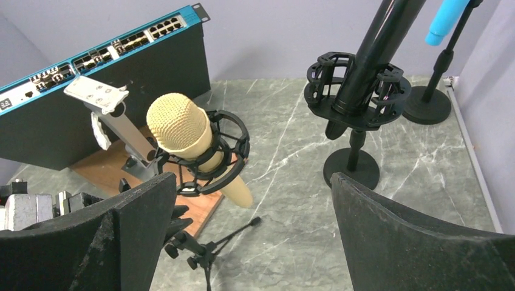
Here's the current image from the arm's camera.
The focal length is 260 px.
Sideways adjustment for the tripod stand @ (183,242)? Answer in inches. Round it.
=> Left 4 inches
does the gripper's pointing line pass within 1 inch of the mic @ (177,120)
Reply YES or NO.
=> NO
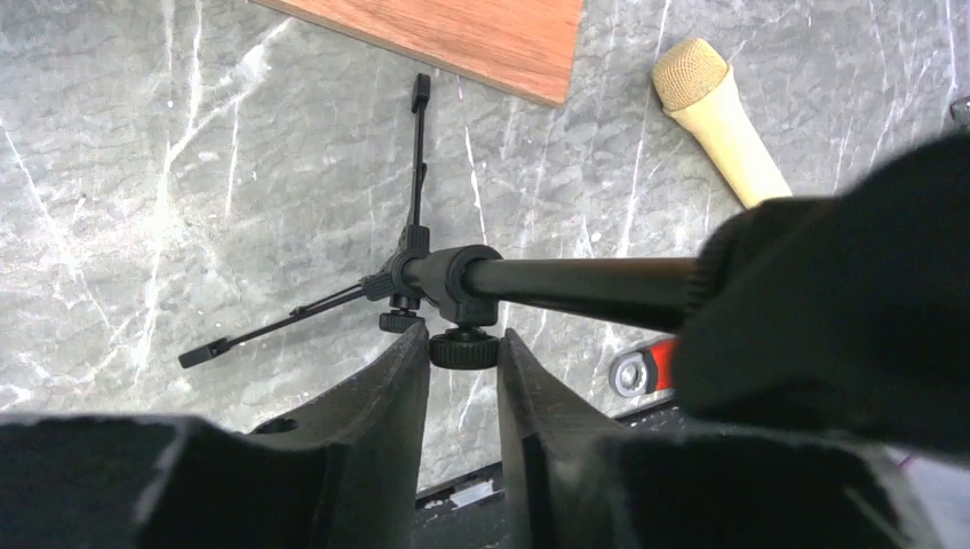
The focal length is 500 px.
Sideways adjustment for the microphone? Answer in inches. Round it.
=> Right 6 inches
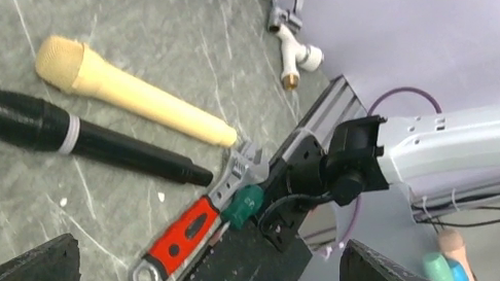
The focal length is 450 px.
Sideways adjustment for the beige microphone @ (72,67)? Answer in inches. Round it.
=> Left 5 inches
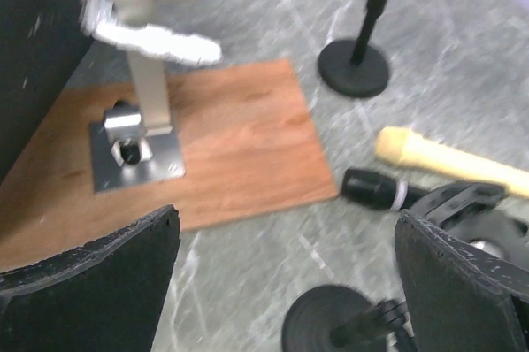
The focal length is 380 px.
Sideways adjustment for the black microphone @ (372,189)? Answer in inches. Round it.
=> Right 3 inches
